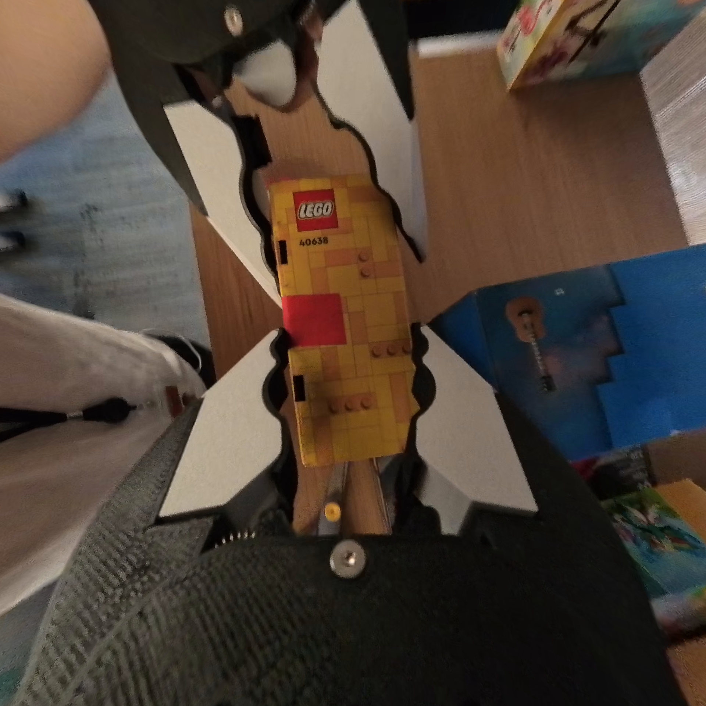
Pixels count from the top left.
Please estimate how far the surface at x=148, y=18 lies from the yellow box @ x=366, y=298.
4.8 inches.
3 inches: is the yellow box @ x=366, y=298 farther than that from the camera? (yes/no)
Yes.
Which one is closer up, the surface at x=469, y=239 or the surface at x=148, y=18?
The surface at x=148, y=18.
Judge whether the surface at x=441, y=12 lies more than 11 inches away from the camera. (yes/no)
Yes.
how far is it the surface at x=231, y=428 to the surface at x=396, y=331
3.3 inches.
please estimate depth for the surface at x=184, y=473
2.7 inches.
Need depth of the surface at x=396, y=331 from the camera.
5.5 inches.
When you look at this photo, can you tell me which of the two, the surface at x=231, y=428 or the surface at x=587, y=441, is positioned farther away from the camera that took it?
The surface at x=587, y=441.
